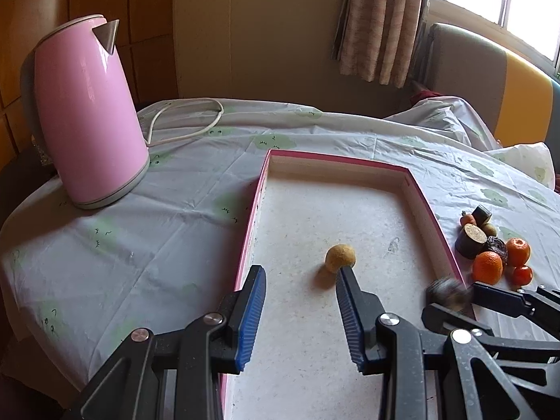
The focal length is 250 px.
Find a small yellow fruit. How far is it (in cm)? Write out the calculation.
Position in the image: (340, 256)
Opposite edges: (324, 264), (354, 251)
Span in the image = sqrt((354 - 324)^2 + (264 - 251)^2) = 33 px
Real span ≈ 2.7 cm
Distance = focal length * real span / span in the image = 250 * 2.7 / 33 = 20.5 cm
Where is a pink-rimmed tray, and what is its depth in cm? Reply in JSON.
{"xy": [300, 393], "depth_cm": 13.3}
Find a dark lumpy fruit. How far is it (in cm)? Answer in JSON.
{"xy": [494, 244], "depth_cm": 23.0}
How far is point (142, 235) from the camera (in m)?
0.224
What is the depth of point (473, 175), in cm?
37.8
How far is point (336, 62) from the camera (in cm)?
111.1
